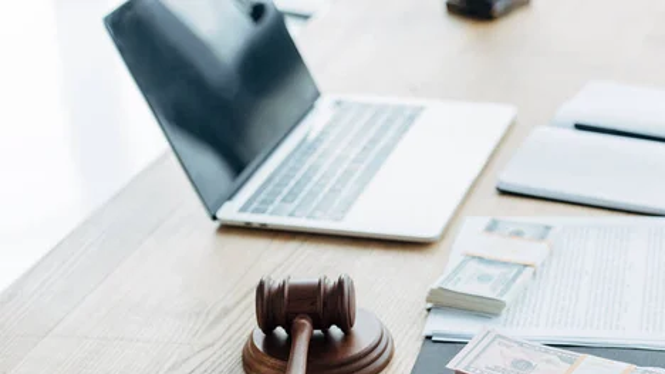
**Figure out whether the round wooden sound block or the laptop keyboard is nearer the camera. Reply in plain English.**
Closer: the round wooden sound block

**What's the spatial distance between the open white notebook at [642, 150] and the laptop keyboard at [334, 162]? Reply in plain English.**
I'd say 0.27 meters.

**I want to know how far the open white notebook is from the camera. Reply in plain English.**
Estimated at 1.59 meters.

